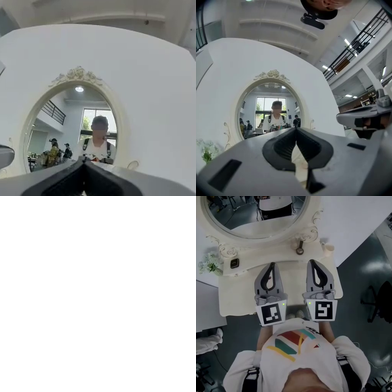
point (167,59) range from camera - 65.3 cm
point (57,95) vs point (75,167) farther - point (57,95)
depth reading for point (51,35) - 99.4 cm
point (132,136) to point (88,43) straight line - 72.5 cm
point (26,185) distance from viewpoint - 4.4 cm
